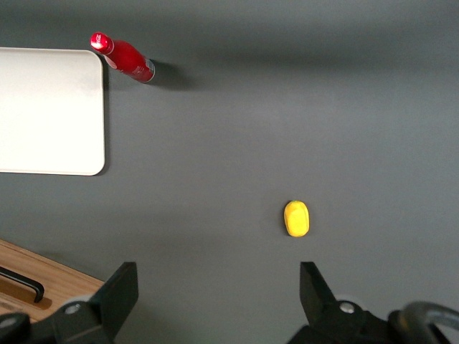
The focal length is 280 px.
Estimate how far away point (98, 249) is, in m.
0.638
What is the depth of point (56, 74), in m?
0.589
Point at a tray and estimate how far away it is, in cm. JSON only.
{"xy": [51, 110], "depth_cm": 59.9}
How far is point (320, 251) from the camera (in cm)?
63.1
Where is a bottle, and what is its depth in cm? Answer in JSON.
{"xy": [123, 56], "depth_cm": 45.4}
